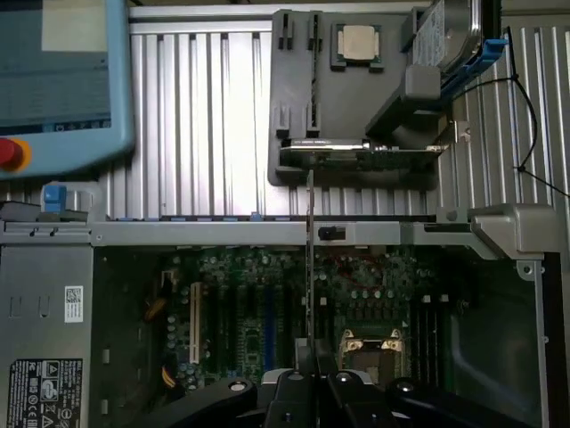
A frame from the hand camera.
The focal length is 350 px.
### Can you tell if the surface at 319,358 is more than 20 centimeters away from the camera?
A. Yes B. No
B

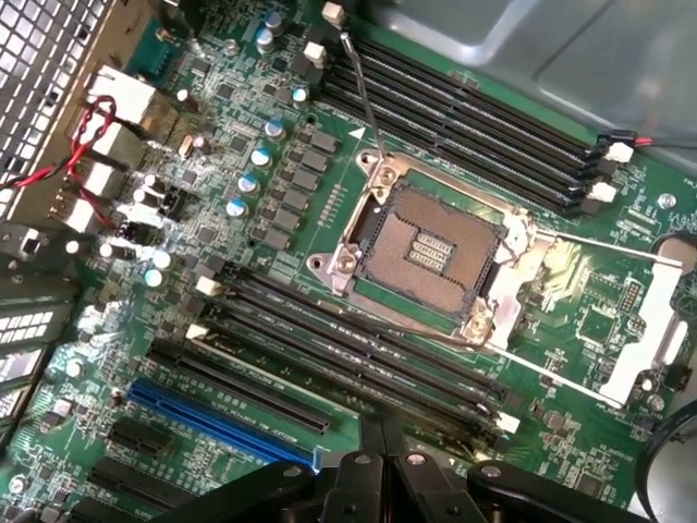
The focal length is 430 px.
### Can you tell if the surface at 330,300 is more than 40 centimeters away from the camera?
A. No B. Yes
A

